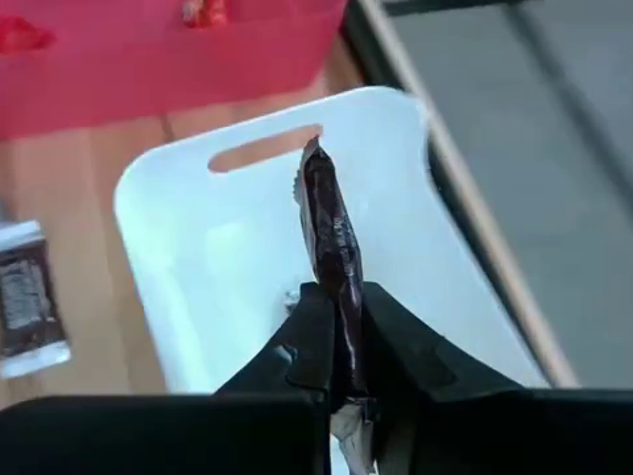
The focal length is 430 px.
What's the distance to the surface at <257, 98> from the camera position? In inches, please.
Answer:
approx. 11.2 inches
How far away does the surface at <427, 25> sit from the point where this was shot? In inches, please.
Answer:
approx. 60.1 inches
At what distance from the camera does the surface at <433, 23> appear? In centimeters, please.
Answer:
approx. 153.6 centimeters
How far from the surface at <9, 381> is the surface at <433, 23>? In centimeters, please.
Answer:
approx. 167.5 centimeters
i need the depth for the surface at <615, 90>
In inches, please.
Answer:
approx. 59.9 inches
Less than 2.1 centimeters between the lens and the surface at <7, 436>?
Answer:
no
